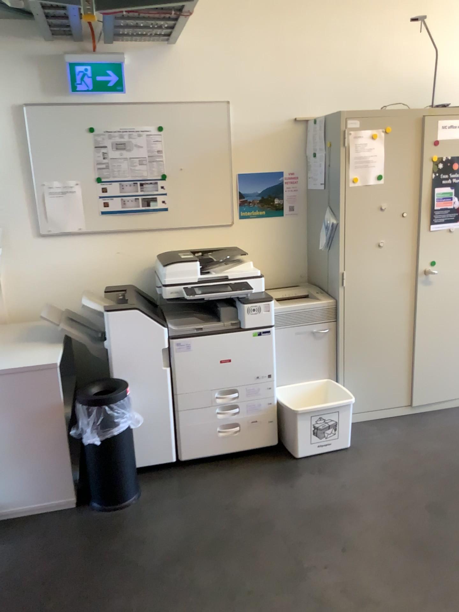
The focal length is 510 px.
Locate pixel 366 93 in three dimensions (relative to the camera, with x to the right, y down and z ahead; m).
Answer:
(0.90, -1.35, 3.31)

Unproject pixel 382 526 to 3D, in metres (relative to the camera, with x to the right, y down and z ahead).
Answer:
(0.70, 1.03, 2.30)

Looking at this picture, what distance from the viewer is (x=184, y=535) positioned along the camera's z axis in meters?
2.29

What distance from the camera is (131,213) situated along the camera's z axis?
3.15 m

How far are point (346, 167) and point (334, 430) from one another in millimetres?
1500

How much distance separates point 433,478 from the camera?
8.61 feet

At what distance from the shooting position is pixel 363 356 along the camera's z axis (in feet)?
10.5

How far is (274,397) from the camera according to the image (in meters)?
2.90

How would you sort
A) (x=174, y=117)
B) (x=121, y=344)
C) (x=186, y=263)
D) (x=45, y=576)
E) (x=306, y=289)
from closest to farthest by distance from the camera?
1. (x=45, y=576)
2. (x=121, y=344)
3. (x=186, y=263)
4. (x=174, y=117)
5. (x=306, y=289)

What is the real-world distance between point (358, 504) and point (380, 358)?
104cm

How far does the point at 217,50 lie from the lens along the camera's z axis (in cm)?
306

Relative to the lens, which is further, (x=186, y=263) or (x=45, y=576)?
(x=186, y=263)

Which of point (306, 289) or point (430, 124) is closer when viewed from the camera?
point (430, 124)

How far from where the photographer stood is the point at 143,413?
275 cm

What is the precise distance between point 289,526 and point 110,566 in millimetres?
804

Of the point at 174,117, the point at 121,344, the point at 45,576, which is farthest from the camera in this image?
the point at 174,117

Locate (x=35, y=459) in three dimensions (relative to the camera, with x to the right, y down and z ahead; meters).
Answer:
(-0.94, 0.78, 2.46)

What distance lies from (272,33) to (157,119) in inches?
35.2

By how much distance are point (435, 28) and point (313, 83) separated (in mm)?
920

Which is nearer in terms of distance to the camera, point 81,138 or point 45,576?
point 45,576

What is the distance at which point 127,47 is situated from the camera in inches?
114

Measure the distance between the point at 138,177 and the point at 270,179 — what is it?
0.85 m

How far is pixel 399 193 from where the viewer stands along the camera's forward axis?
297cm
